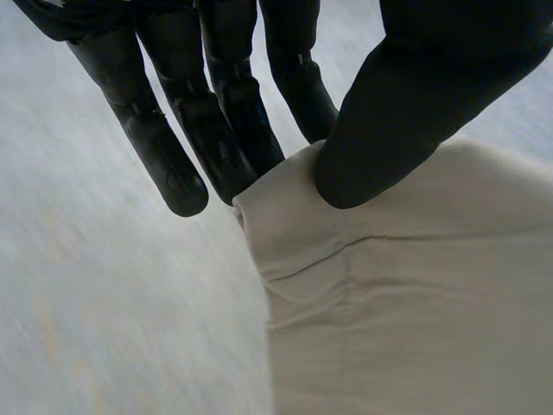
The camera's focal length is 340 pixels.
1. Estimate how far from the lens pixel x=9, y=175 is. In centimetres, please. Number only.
61.7
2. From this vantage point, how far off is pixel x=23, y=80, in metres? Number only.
0.729
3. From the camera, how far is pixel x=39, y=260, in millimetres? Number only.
553
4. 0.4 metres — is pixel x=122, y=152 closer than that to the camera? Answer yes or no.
No
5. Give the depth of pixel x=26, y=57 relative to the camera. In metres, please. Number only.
0.761
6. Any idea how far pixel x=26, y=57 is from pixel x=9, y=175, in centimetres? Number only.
32.5
